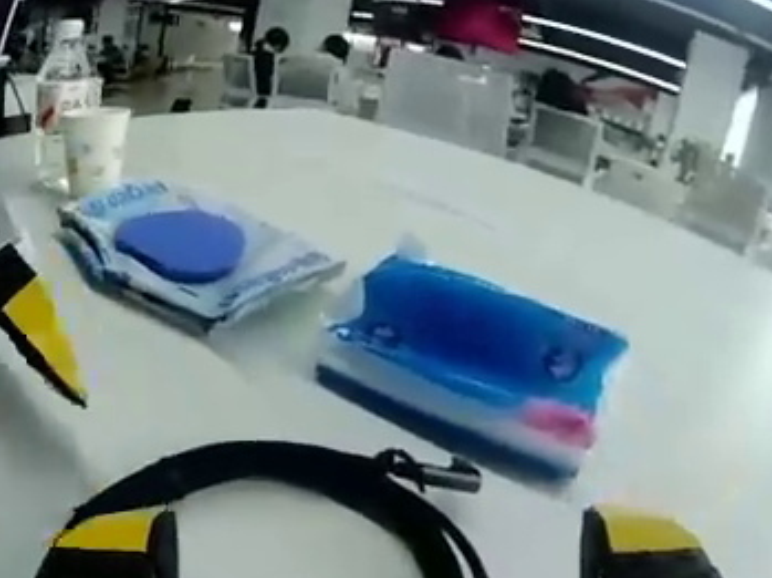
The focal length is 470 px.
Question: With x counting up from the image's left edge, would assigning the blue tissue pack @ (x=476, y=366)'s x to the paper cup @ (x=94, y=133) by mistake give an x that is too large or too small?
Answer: too large

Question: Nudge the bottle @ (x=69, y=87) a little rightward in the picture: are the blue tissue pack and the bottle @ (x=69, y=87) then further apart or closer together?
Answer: closer together

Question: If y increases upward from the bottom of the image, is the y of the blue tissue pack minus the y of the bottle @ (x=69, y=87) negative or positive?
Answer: negative

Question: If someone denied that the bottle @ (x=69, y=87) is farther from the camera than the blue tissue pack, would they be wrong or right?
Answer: wrong

